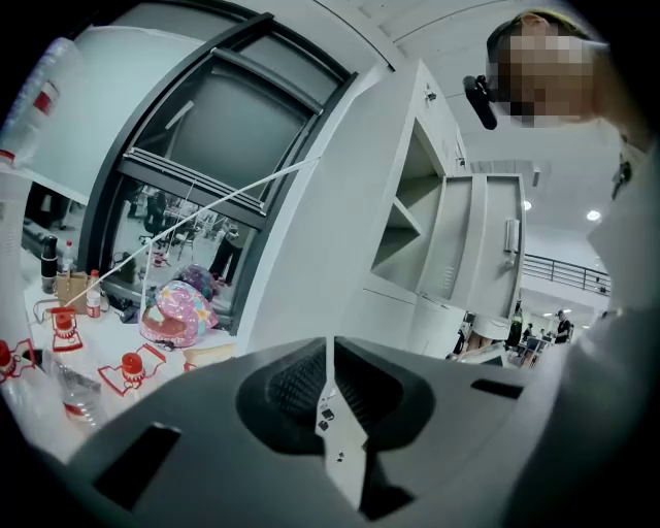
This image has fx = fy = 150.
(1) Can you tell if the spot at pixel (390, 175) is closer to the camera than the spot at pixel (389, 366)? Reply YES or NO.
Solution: NO
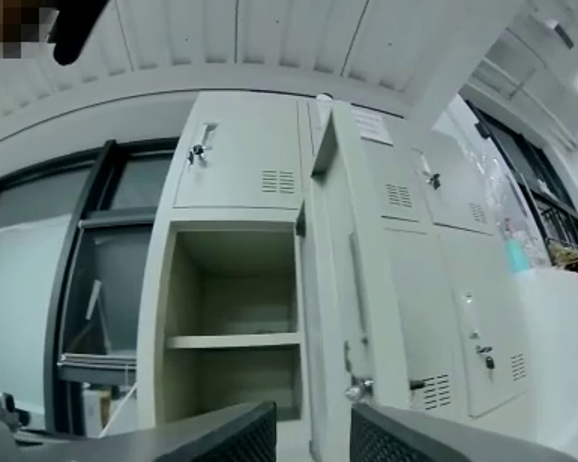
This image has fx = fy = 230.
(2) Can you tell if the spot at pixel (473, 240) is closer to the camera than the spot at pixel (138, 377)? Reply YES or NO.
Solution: NO
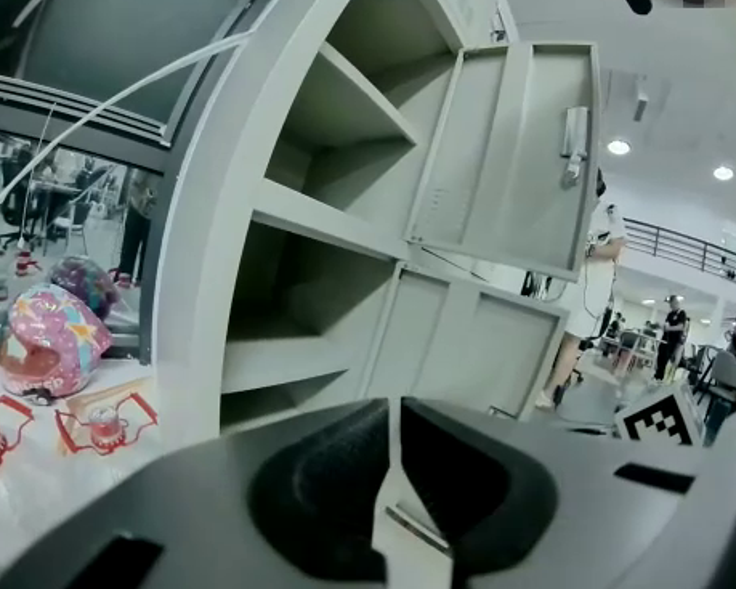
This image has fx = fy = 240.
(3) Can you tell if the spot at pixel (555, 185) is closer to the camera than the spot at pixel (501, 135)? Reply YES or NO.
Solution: YES
